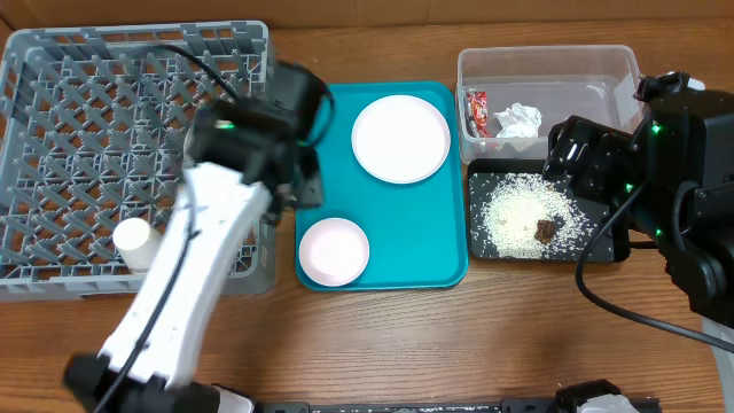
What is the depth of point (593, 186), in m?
0.50
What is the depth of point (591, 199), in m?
0.51
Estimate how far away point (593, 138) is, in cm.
48.7
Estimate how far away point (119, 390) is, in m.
0.45
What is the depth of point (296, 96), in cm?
51.8
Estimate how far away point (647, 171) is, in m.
0.41
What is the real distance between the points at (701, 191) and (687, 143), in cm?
3.5
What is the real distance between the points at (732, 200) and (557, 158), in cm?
16.2
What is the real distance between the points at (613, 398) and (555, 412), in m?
0.08
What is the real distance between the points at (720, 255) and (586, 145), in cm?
18.1
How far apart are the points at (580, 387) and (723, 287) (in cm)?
41.0
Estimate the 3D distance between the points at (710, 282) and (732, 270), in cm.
1.5
